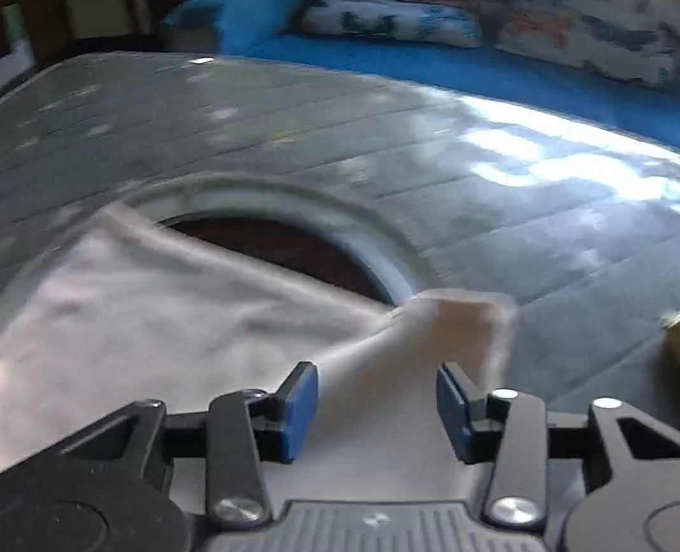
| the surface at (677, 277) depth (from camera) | 24 centimetres. |
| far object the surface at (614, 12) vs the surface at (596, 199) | The surface at (614, 12). |
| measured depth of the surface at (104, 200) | 33 centimetres. |
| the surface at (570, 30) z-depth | 125 centimetres. |
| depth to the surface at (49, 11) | 246 centimetres. |
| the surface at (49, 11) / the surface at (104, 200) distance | 336 centimetres. |
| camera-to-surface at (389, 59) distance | 128 centimetres. |
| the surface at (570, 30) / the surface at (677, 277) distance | 140 centimetres. |
